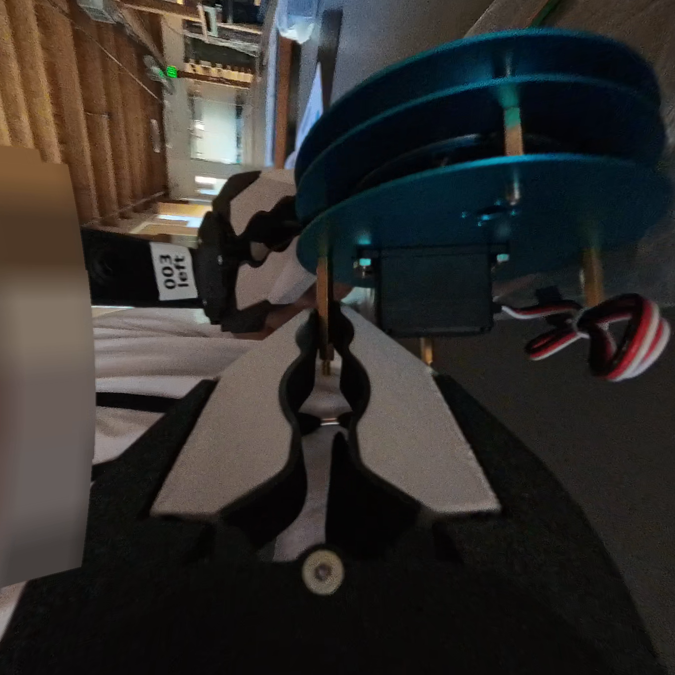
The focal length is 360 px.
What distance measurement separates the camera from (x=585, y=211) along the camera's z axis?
0.339ft

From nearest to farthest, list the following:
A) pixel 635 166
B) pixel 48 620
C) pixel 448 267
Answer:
pixel 48 620 → pixel 635 166 → pixel 448 267

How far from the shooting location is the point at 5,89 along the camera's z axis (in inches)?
150.30

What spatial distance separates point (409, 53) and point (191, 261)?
0.246 meters

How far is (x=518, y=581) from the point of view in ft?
0.178

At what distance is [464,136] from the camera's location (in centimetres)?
9.9

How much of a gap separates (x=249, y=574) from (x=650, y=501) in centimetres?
14.9

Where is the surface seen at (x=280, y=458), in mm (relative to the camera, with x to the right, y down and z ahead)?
(-12, 25, 72)

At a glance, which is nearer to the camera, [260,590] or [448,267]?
[260,590]

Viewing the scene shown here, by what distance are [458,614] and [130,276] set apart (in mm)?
237

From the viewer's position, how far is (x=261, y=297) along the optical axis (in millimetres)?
190

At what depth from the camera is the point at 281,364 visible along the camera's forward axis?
99mm

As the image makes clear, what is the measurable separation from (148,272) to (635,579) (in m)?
0.284

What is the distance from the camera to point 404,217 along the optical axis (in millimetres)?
105

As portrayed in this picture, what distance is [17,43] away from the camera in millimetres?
4166

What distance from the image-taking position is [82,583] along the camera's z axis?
52 millimetres

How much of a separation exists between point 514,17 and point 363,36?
0.279m

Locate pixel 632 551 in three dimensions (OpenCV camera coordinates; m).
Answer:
(0.109, 0.080, 0.135)

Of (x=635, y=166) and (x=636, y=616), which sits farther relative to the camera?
(x=635, y=166)

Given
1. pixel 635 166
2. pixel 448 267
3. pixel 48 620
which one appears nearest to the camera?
pixel 48 620

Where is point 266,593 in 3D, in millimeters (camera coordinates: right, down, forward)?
(-10, 35, 48)
